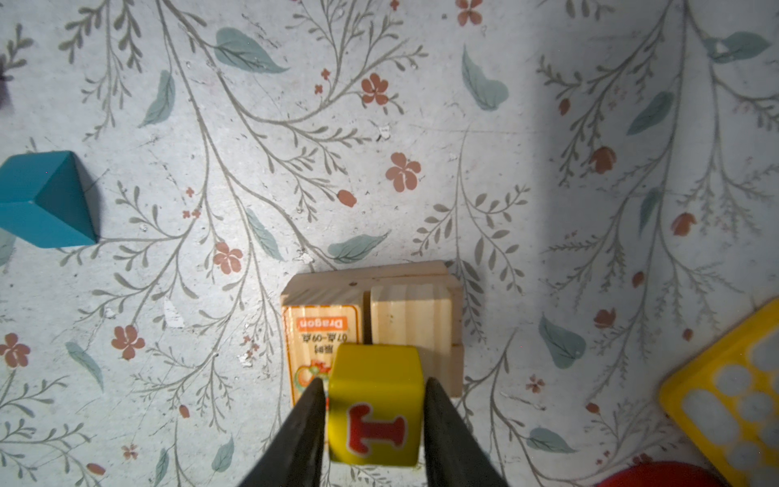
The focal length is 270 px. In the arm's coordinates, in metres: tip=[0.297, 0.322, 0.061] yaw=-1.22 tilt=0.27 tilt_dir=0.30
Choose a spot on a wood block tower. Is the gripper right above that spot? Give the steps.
Wood block tower: at (413, 311)
Spot straight below the gripper: (372, 394)
Offset right in the picture ~ 0.015 m
Offset up in the picture ~ 0.026 m
Picture right, in the arm's axes = (cos(yaw), sin(yaw)) = (cos(-1.22), sin(-1.22)) = (0.344, -0.939)
Picture up, in the arm's axes = (-sin(yaw), cos(yaw)) = (0.939, 0.344)
Move = offset right * picture right + offset up * picture up = 0.015 * (0.344, -0.939) + 0.026 * (0.939, 0.344) = (0.030, -0.005) m
New position = tip + move = (0.297, 0.322) + (0.030, -0.005) = (0.327, 0.317) m
Length of the move = sqrt(0.030**2 + (-0.005)**2) = 0.030 m
Lined up (within 0.02 m)? 0.030 >= 0.02, so no
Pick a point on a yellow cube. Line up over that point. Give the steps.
Yellow cube: at (375, 379)
Spot straight below the gripper: (372, 394)
Offset right in the picture ~ 0.000 m
Offset up in the picture ~ 0.013 m
Picture right, in the arm's axes = (cos(yaw), sin(yaw)) = (cos(-1.22), sin(-1.22)) = (0.344, -0.939)
Picture up, in the arm's axes = (-sin(yaw), cos(yaw)) = (0.939, 0.344)
Move = offset right * picture right + offset up * picture up = 0.000 * (0.344, -0.939) + 0.013 * (0.939, 0.344) = (0.012, 0.004) m
New position = tip + move = (0.297, 0.322) + (0.012, 0.004) = (0.309, 0.326) m
Length of the move = sqrt(0.012**2 + 0.004**2) = 0.013 m
Lined up to begin with (within 0.02 m)? 0.013 < 0.02, so yes
